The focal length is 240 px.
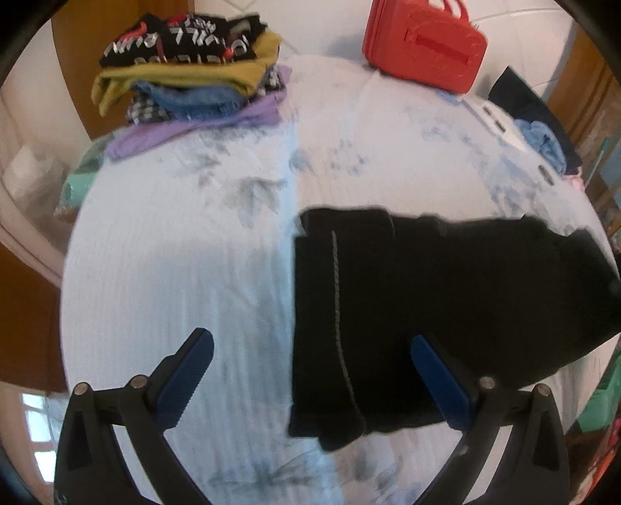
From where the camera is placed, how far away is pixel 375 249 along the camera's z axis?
0.138 meters

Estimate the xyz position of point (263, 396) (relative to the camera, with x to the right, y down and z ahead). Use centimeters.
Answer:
(-3.2, 9.1, 14.2)

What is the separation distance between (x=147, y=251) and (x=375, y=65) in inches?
22.97

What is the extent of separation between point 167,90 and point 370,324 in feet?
1.082

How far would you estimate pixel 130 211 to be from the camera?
0.198 m

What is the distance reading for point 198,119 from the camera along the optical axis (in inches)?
9.61

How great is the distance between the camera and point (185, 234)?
19.1 cm

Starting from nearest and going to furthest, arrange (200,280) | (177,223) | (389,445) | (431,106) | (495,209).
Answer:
(389,445), (200,280), (177,223), (495,209), (431,106)

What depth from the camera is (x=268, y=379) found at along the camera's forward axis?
148 millimetres

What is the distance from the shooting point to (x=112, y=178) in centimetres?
21.9

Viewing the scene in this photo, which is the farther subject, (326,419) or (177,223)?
(177,223)

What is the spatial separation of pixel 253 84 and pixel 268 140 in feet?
0.258

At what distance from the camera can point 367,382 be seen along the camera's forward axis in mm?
108

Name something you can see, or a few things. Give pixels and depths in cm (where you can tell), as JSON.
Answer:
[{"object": "black garment", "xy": [446, 303], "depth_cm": 12.3}, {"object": "red case", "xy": [423, 42]}, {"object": "pale blue-patterned bed", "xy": [162, 272], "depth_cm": 17.4}]

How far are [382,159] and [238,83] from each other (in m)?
0.195

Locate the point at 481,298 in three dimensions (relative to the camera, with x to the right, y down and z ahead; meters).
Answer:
(0.108, 0.023, 0.122)

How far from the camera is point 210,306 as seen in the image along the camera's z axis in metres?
0.166

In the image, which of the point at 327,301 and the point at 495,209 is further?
the point at 495,209
